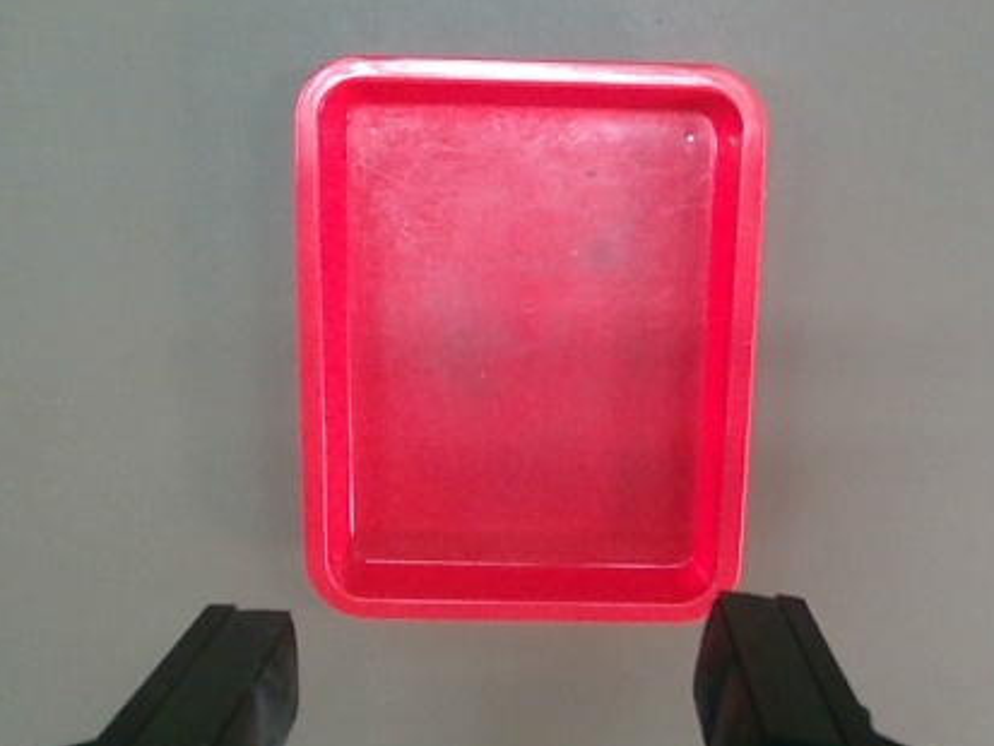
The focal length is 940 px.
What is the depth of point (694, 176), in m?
0.555
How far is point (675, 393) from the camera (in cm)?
57.7
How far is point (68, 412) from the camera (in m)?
0.576
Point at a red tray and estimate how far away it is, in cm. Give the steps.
Location: (528, 237)
Opposite edges: (523, 616), (531, 63)
Apparent size = √((531 - 523)² + (616 - 63)²) = 553 px
Physical size ≈ 33.0 cm
Distance = focal length · physical size / apparent size = 940 · 33.0 / 553 = 56.1 cm
